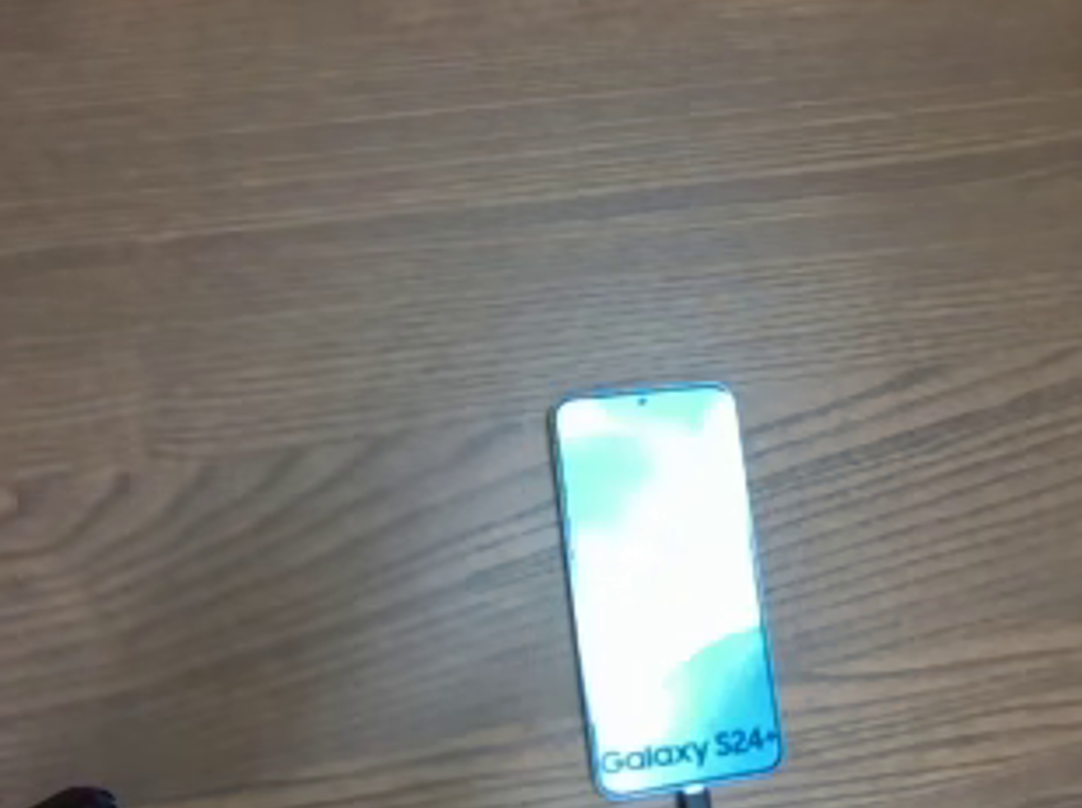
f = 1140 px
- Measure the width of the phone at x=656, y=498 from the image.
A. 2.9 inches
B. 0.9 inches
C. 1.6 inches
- A. 2.9 inches
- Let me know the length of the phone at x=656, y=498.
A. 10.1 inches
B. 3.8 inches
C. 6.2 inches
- C. 6.2 inches
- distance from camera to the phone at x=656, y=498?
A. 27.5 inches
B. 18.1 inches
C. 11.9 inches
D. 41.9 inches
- B. 18.1 inches
